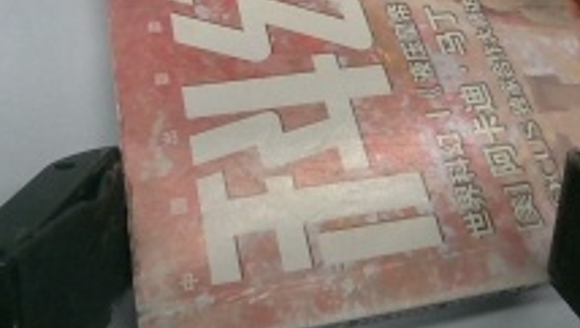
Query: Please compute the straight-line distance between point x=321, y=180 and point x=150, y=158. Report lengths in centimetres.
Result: ~2.9 cm
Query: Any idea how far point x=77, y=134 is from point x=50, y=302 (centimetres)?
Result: Best guess: 4.9 cm.
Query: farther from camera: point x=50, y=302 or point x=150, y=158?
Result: Farther: point x=150, y=158
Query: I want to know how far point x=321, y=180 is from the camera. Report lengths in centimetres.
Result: It's roughly 9.9 cm from the lens.
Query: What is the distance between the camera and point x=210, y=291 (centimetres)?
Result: I'd estimate 8.9 cm.
